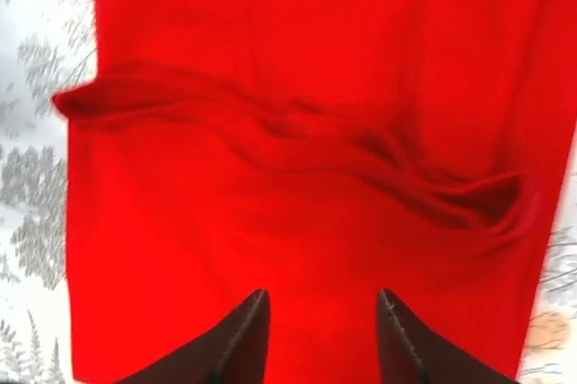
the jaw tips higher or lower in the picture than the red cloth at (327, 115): Lower.
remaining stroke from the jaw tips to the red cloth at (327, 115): 4 in.
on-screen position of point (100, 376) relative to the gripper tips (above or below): Below.
